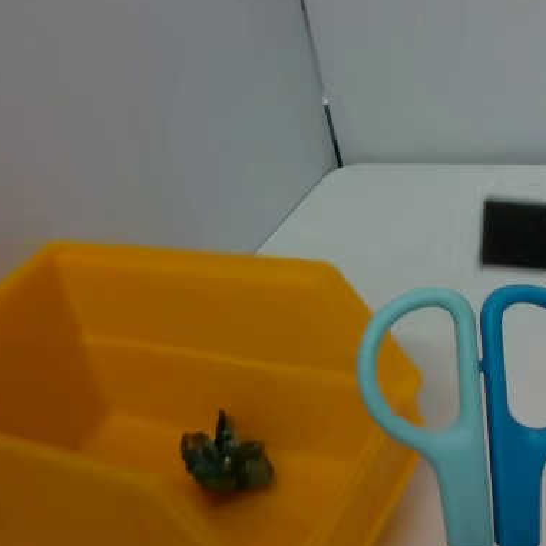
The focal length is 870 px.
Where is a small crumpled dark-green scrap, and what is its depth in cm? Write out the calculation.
Position in the image: (227, 459)
Endpoints: (195, 480), (257, 440)
Apparent size = √((257 - 195)² + (480 - 440)²) = 74 px
Real size ≈ 3.8 cm
Depth = focal length × real size / apparent size = 870 × 3.8 / 74 = 44.7 cm
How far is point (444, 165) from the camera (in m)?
0.710
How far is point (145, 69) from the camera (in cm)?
55.6
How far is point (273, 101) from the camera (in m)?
0.686
